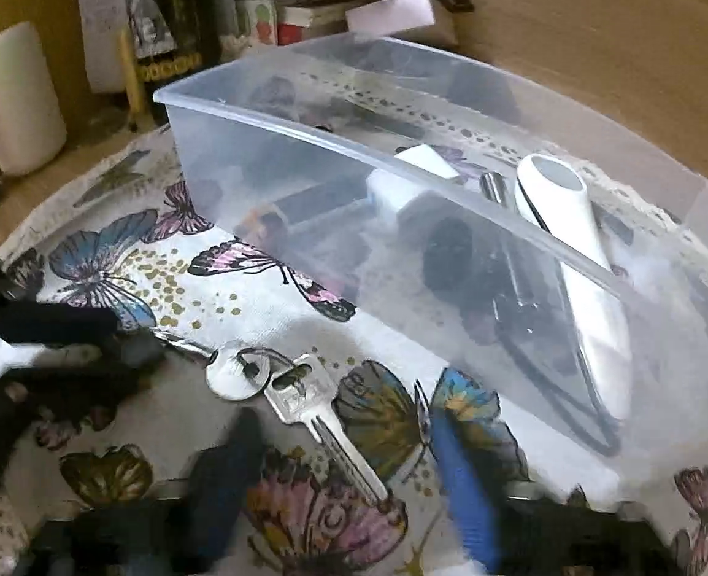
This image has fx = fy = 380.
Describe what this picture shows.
A gripper is over a table covered with a butterfly-patterned cloth, where some keys lie beside a clear plastic bin holding a white handheld device and other items.
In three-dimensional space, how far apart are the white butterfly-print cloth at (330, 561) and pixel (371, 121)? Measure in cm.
27
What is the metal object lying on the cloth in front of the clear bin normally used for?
Opening locks
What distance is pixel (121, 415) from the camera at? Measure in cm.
12
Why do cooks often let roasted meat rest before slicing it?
Resting helps the meat hold on to its juices when it is cut.
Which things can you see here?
There are keys, a clear plastic bin with a few items in it, a patterned tablecloth, and a blurry gripper.
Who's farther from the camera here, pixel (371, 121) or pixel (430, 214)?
pixel (371, 121)
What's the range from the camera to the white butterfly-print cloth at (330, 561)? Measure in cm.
9
